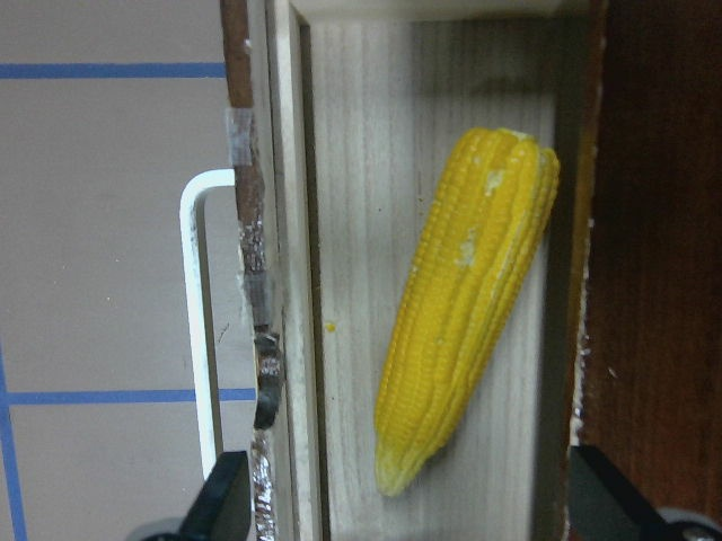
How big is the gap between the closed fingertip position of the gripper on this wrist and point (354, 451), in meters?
0.131

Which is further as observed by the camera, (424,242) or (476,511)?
(476,511)

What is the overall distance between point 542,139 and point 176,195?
0.826ft

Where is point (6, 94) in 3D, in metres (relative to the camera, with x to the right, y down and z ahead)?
(-0.246, -0.123, 0.358)

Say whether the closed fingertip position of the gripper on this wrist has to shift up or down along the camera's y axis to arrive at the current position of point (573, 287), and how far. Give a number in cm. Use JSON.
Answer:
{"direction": "up", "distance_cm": 5.2}

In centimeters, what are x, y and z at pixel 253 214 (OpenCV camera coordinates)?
(-4.1, -2.1, 19.4)

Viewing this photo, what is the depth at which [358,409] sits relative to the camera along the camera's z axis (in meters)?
0.280

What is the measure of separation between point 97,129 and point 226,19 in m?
0.232

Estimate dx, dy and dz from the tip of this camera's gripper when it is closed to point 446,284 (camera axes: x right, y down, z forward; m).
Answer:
(0.023, -0.052, 0.068)

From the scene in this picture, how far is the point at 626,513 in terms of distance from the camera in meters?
0.112

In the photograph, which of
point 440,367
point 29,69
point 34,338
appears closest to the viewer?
point 440,367

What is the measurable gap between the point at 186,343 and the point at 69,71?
206 millimetres

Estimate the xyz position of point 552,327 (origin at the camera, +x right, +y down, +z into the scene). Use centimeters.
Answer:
(9.8, 2.9, 27.3)

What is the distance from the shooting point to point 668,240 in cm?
17.9

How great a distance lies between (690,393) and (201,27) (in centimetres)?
35.3

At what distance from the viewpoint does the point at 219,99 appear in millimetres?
365

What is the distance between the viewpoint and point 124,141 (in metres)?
0.367

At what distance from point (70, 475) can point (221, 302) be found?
0.612 feet

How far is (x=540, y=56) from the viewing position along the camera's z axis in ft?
0.819

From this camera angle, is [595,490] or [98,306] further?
[98,306]

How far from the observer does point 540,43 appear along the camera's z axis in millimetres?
248

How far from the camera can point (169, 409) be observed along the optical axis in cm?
40.4

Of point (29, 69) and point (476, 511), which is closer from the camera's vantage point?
point (476, 511)

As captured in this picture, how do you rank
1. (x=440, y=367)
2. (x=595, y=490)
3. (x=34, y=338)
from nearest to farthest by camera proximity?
(x=595, y=490) < (x=440, y=367) < (x=34, y=338)

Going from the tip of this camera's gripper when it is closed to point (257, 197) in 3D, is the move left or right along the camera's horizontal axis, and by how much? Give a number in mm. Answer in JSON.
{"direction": "left", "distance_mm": 52}

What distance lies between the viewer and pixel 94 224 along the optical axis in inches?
14.83

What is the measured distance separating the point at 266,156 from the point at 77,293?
0.259 metres
